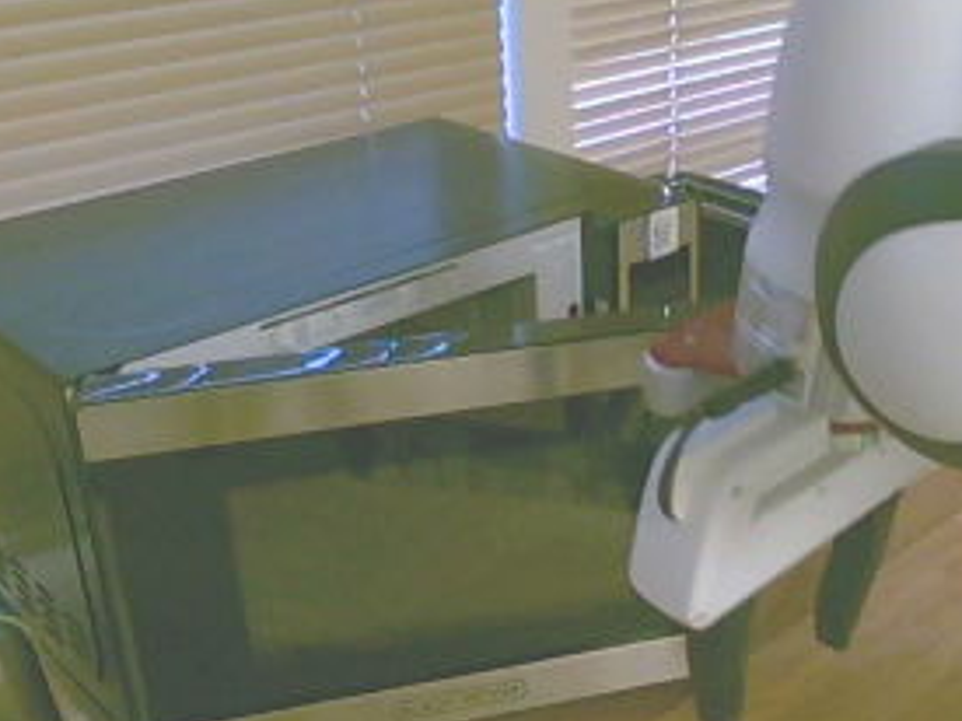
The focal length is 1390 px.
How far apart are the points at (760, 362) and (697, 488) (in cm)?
6.0
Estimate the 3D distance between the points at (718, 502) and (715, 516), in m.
0.006
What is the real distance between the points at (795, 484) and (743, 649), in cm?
8.4
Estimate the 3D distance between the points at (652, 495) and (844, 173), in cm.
14.0
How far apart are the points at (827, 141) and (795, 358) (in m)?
0.087
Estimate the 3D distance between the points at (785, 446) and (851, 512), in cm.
8.5
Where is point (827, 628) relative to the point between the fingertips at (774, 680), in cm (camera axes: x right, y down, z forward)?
2.8, -2.0, 2.2
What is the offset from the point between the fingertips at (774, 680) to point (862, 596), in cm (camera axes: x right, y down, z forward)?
4.3, -3.8, 0.8
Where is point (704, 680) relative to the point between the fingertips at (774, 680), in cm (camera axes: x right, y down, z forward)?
-3.5, -1.2, -4.8
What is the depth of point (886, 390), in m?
0.401
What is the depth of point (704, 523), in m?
0.511
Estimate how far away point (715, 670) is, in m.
0.598
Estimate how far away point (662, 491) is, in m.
0.512
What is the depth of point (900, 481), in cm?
62.2
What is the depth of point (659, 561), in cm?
52.9
